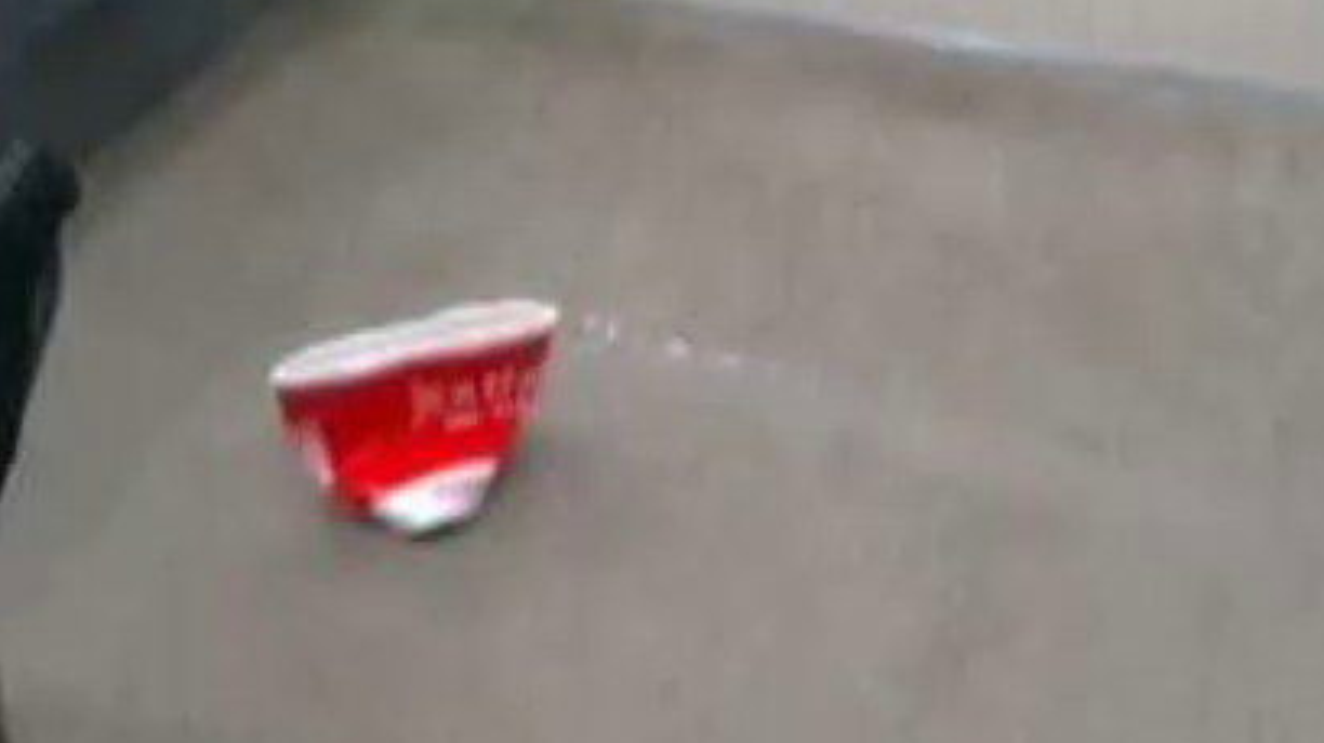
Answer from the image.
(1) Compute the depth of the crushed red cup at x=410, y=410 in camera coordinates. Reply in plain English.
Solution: Roughly 0.886 m.
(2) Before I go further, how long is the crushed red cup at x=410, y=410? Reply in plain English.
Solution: I'd say 0.133 m.
